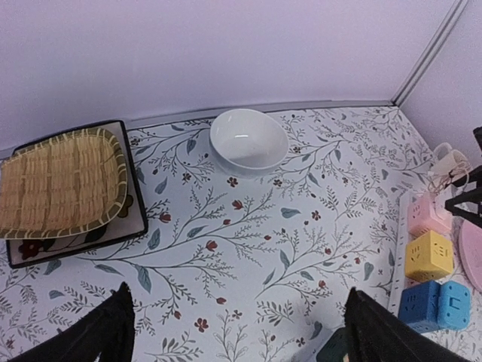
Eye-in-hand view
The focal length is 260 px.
> If the robot kept only the left half of the image, would the pink cube seen at 424,218 still be visible?
no
> If the photo were mistakenly rotated 180 degrees and then flipped top-to-bottom, which side of centre would the pink cube seen at 424,218 be on, right or left?
left
> For the shortest reach from an image edge to the yellow cube seen at 429,254, should the arm enter from the right or left edge?
right
